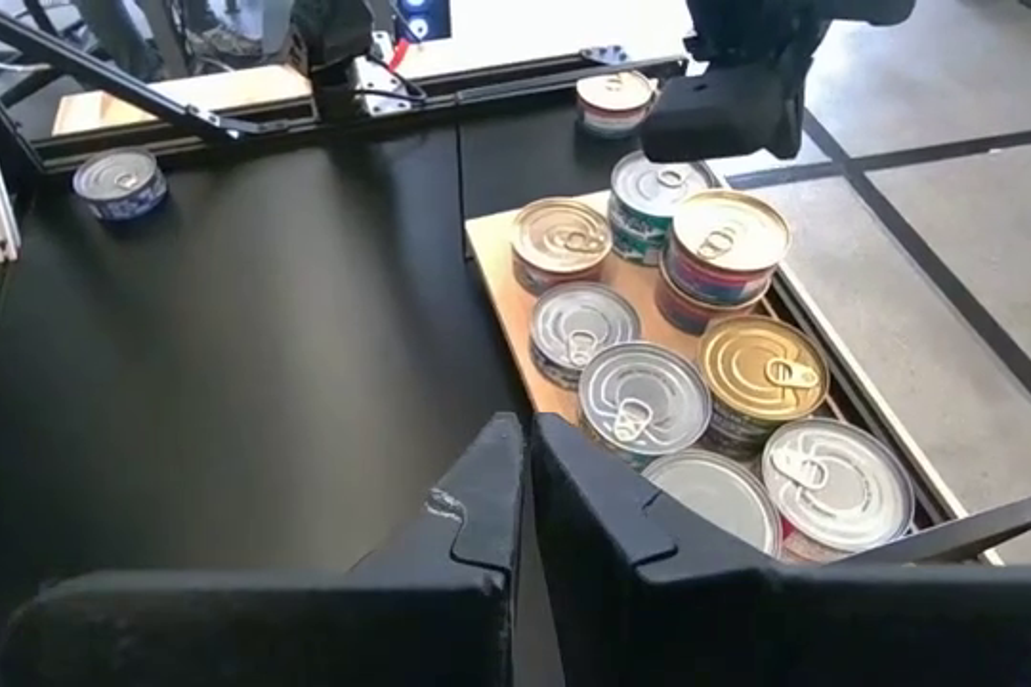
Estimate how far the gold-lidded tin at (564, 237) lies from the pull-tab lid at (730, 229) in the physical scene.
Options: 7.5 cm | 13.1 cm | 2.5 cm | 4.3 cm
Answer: 13.1 cm
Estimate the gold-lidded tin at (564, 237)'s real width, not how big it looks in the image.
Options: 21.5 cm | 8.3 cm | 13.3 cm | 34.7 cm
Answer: 8.3 cm
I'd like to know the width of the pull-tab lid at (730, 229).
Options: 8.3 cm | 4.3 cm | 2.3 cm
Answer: 8.3 cm
